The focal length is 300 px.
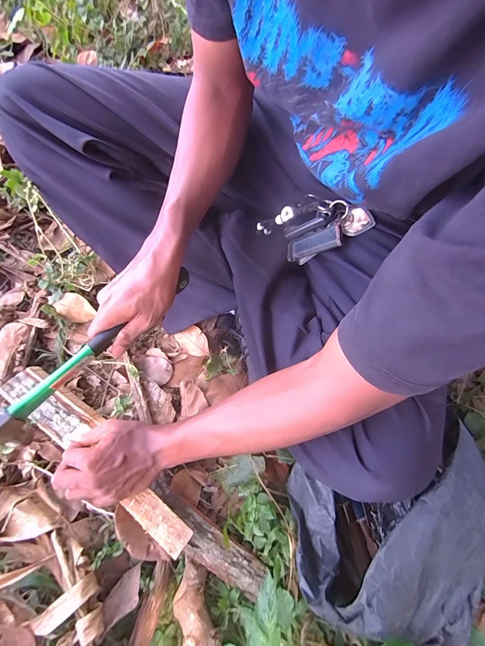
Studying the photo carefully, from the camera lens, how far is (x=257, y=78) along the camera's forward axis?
0.300 meters

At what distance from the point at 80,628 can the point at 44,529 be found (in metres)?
0.118

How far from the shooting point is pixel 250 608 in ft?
1.238

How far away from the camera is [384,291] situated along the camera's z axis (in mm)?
200

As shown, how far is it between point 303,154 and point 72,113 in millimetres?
283

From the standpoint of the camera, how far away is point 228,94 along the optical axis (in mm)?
343

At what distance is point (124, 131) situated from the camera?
1.266 feet

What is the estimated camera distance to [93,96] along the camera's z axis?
373 millimetres

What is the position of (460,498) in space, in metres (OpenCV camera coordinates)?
(0.212, 0.171, 0.291)

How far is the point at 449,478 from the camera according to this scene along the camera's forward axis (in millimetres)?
301

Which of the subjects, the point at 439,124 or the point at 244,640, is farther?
the point at 244,640

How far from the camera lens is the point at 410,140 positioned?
9.13 inches

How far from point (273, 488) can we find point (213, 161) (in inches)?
17.39

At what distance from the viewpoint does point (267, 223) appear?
457 millimetres

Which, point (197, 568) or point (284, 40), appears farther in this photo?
point (197, 568)

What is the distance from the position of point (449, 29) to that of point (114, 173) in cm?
35.9

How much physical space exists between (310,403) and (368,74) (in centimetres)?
25.3

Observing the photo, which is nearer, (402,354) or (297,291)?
(402,354)

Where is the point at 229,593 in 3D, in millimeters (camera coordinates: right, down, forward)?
(-17, 348, 384)

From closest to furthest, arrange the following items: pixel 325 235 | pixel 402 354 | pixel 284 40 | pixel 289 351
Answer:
pixel 402 354
pixel 284 40
pixel 289 351
pixel 325 235

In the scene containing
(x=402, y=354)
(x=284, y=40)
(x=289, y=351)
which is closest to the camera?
(x=402, y=354)

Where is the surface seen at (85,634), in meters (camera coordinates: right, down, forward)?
(-0.175, 0.346, 0.332)

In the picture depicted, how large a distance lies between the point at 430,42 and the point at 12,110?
0.432 m
